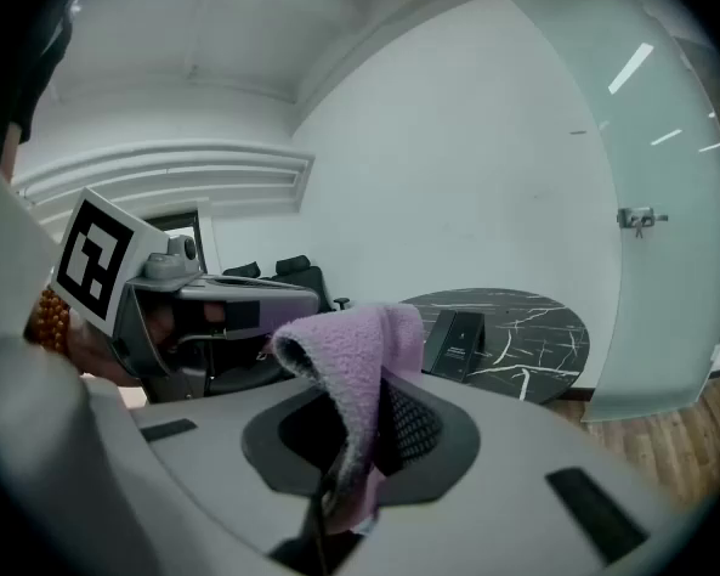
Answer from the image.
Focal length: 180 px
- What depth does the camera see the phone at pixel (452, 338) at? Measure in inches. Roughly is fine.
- Approx. 16 in.
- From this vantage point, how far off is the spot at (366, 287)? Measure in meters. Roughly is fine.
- Approx. 1.51 m.
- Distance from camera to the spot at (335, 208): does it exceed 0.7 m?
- Yes.
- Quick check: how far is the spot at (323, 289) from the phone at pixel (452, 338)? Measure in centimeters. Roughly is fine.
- Approx. 165 cm.
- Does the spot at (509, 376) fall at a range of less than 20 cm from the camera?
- No.
